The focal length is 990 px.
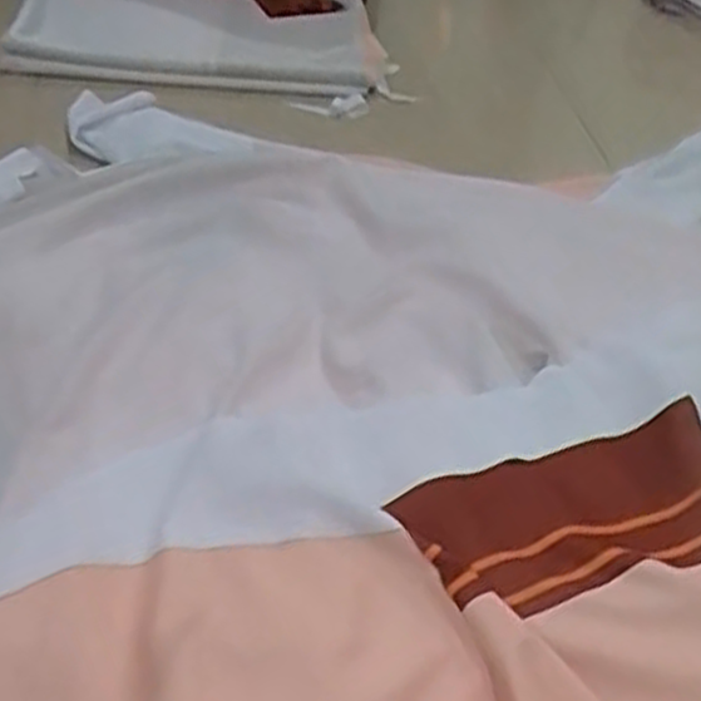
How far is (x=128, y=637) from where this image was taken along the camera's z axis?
0.513 m

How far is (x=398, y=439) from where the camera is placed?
619 mm

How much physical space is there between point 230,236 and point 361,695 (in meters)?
0.393

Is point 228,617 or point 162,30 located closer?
point 228,617

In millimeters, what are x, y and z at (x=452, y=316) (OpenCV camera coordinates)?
(72, -24, 701)

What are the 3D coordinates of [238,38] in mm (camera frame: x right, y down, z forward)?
(-125, -349, 1087)

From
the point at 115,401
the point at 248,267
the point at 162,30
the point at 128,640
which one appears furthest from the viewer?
the point at 162,30

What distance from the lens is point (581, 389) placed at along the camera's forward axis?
2.178ft

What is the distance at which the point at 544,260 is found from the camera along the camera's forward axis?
75.6 centimetres

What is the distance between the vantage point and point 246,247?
77.5 centimetres

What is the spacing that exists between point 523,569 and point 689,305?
0.905ft

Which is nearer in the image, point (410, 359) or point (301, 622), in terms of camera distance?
point (301, 622)

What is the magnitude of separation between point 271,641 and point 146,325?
0.851ft

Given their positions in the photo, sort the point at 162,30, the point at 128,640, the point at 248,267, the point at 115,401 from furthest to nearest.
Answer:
1. the point at 162,30
2. the point at 248,267
3. the point at 115,401
4. the point at 128,640

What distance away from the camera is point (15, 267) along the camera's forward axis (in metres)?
0.737

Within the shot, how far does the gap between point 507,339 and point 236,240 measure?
0.235 metres

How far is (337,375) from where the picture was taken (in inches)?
25.75

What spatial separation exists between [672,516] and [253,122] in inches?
26.92

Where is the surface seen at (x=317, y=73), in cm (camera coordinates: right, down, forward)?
(-3.7, -31.6, 111.3)

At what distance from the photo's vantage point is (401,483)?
0.604 meters

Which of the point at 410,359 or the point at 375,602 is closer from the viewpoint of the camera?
the point at 375,602

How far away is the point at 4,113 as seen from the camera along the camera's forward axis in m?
1.112

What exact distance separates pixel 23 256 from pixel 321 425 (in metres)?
0.292
